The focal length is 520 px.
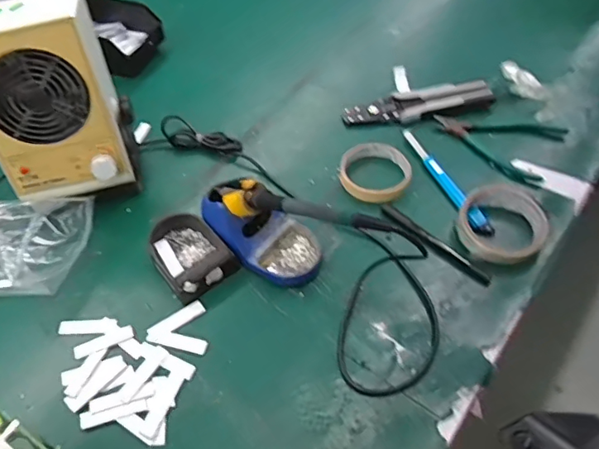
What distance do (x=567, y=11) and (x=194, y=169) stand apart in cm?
63.2

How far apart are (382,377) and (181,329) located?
0.207 meters

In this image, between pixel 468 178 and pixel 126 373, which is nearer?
pixel 126 373

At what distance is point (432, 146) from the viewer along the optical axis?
685 mm

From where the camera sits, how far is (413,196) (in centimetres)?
64.5

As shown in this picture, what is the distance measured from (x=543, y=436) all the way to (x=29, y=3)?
1.877 feet

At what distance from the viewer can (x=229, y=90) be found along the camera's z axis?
31.52 inches

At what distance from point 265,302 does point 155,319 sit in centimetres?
12.1

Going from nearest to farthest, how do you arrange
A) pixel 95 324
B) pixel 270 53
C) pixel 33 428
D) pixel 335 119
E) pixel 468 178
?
1. pixel 33 428
2. pixel 95 324
3. pixel 468 178
4. pixel 335 119
5. pixel 270 53

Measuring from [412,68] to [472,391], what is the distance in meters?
0.466

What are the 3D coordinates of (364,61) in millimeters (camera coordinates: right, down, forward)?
(95, -246, 791)

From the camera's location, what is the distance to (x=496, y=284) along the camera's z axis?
57.6 centimetres

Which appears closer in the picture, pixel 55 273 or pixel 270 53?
pixel 55 273

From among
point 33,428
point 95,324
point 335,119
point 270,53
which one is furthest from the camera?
point 270,53

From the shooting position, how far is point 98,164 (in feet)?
1.874

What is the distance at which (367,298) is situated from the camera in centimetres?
56.6

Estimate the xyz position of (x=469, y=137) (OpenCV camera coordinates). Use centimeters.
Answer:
(21.3, -11.2, 69.5)

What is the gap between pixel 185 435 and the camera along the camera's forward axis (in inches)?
19.01

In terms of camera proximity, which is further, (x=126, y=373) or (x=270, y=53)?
(x=270, y=53)

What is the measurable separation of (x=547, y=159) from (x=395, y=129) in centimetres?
17.9

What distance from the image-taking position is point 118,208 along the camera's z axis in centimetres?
64.6

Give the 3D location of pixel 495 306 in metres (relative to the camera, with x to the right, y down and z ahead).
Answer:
(0.194, 0.082, 0.563)

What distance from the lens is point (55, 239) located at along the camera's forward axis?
606 mm
